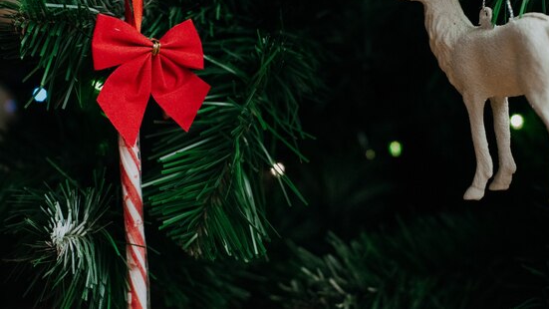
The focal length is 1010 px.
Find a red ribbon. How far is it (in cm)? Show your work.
Location: (147, 73)
Opposite edges: (93, 45), (202, 101)
Size in the image = sqrt((202 - 93)^2 + (101 - 45)^2) = 123 px
Physical size ≈ 6.3 cm
Distance = focal length * physical size / size in the image = 1010 * 6.3 / 123 = 51.7 cm
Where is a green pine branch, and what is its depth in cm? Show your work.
Location: (232, 148)
Opposite edges: (190, 253), (280, 34)
Size in the image = sqrt((280 - 190)^2 + (253 - 34)^2) = 237 px
Physical size ≈ 12.7 cm
Distance = focal length * physical size / size in the image = 1010 * 12.7 / 237 = 54.1 cm
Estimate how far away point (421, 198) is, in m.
0.72
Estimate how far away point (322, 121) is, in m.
0.72
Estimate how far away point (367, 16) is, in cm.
69.7
